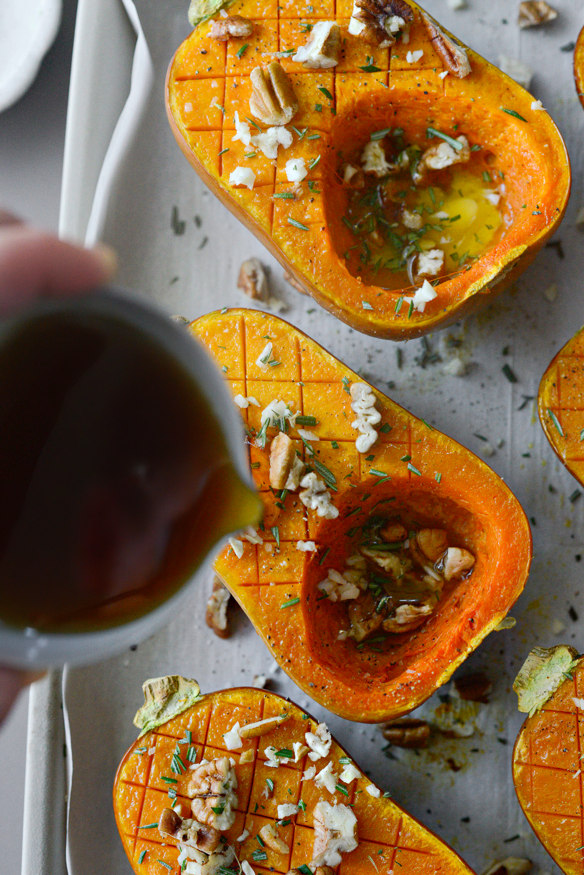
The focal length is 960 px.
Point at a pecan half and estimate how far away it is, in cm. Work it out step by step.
Location: (446, 49)
Edges: (420, 10), (466, 75)
Apparent span = sqrt((466 - 420)^2 + (75 - 10)^2) = 80 px
Real span ≈ 3.0 cm
Depth = focal length * real span / apparent span = 960 * 3.0 / 80 = 36.0 cm
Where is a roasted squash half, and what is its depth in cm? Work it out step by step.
Location: (359, 495)
Edges: (258, 313), (436, 688)
Apparent span = sqrt((436 - 258)^2 + (688 - 313)^2) = 415 px
Real span ≈ 15.5 cm
Depth = focal length * real span / apparent span = 960 * 15.5 / 415 = 35.9 cm
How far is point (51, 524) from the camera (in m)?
0.271
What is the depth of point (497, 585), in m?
0.360
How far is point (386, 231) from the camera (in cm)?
40.0
